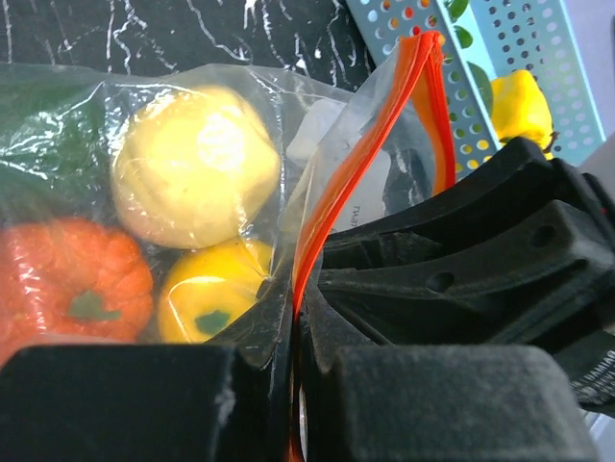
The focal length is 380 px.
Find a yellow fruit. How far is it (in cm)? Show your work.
Position in the image: (195, 170)
Edges: (111, 185), (276, 152)
Apparent span = √((276 − 111)² + (185 − 152)²) = 168 px
Physical span ≈ 7.6 cm
Distance = focal length × physical span / apparent span = 380 × 7.6 / 168 = 17.2 cm
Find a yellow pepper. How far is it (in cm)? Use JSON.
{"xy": [522, 115], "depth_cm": 36.1}
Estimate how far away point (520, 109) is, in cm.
36.3
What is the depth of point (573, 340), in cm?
11.2
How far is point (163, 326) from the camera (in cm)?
18.1
